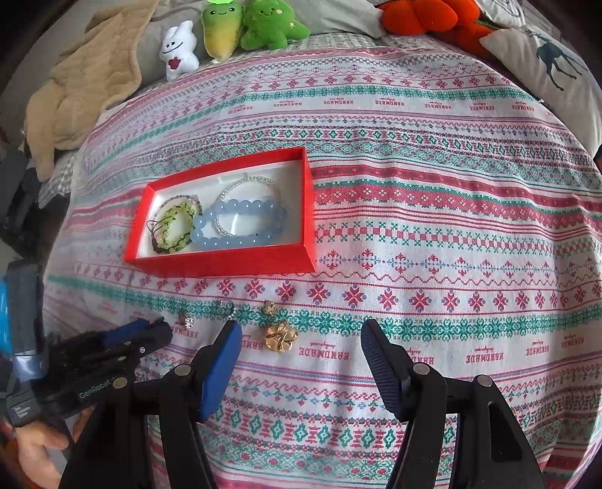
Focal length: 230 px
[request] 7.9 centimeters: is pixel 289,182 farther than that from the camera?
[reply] Yep
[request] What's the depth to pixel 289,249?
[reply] 15.3 centimeters
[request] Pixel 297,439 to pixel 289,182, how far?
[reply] 20.8 centimeters
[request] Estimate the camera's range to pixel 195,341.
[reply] 19.5 centimeters
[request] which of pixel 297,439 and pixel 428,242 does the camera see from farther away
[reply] Pixel 428,242
